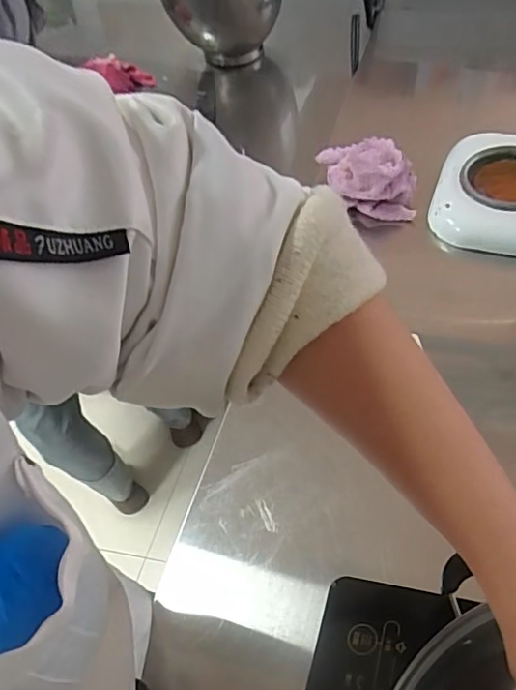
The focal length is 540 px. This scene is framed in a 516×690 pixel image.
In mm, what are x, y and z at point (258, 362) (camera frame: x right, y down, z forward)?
(2, 10, 246)

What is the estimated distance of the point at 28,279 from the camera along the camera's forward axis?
0.606 feet

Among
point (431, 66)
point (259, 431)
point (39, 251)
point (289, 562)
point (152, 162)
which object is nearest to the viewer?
point (39, 251)

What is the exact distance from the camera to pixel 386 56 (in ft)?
4.196

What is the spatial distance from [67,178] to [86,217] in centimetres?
1.2

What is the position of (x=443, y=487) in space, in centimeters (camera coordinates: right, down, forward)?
(8.1, 6.2, 21.8)

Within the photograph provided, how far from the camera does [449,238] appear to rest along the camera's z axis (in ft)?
2.337

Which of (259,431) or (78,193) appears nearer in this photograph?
(78,193)

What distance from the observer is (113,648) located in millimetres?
275

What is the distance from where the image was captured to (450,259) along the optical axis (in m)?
0.787

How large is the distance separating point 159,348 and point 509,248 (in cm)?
59.3

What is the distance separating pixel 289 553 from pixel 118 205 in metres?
0.388

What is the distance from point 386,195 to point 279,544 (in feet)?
1.564

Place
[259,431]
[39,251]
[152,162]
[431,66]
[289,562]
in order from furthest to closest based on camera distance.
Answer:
[431,66], [259,431], [289,562], [152,162], [39,251]

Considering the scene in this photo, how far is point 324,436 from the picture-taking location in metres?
0.567

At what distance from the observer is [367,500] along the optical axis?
0.506 m

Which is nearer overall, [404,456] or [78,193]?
[78,193]

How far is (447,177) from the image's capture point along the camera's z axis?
746 millimetres

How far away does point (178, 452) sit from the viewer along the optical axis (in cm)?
152.0

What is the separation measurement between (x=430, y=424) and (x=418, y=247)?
0.609m

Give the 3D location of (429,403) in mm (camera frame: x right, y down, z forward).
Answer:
(77, 27, 230)

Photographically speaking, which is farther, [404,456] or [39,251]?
[404,456]

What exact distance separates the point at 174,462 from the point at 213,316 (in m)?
1.355
